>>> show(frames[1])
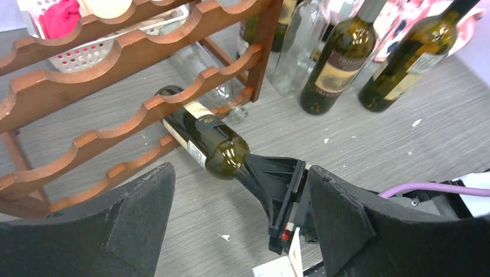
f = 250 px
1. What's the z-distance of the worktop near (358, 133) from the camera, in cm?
54 cm.
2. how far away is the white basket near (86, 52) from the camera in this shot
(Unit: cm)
48 cm.
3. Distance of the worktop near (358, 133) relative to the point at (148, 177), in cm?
52 cm.
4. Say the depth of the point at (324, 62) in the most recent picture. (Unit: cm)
43 cm.
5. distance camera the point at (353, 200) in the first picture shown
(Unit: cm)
9 cm.
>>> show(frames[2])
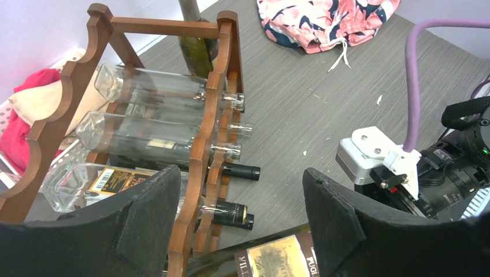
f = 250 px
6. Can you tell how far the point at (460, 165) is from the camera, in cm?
24 cm.
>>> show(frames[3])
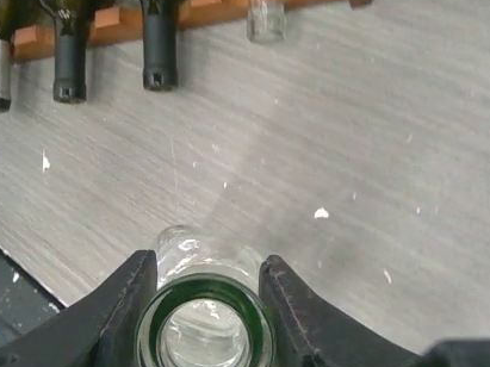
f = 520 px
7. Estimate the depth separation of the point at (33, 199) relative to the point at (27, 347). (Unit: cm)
42 cm.
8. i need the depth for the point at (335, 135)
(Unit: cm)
39 cm.
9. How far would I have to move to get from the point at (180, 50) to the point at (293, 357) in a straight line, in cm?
41 cm.
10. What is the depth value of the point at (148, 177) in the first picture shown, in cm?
12 cm.
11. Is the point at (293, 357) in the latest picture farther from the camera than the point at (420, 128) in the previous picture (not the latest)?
Nope.
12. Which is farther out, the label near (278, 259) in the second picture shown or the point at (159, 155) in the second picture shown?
The point at (159, 155) in the second picture shown.
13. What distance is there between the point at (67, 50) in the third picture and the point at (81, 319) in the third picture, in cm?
42 cm.
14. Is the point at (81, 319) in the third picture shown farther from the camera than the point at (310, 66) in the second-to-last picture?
Nope.
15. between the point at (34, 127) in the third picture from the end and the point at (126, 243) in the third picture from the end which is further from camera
The point at (34, 127) in the third picture from the end.
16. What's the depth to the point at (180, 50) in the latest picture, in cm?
46 cm.
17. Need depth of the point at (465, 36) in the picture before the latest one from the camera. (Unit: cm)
64 cm.
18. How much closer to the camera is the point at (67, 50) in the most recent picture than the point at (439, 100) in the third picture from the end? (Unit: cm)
15 cm.
